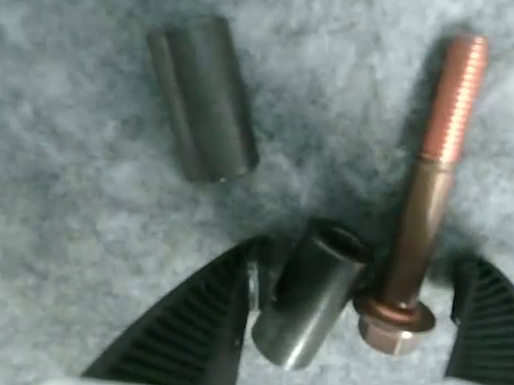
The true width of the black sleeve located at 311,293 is 18 mm.
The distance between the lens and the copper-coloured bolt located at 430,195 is 113 mm.
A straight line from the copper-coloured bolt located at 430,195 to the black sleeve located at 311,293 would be 39 mm long.
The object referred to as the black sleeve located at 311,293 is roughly 40 mm long.
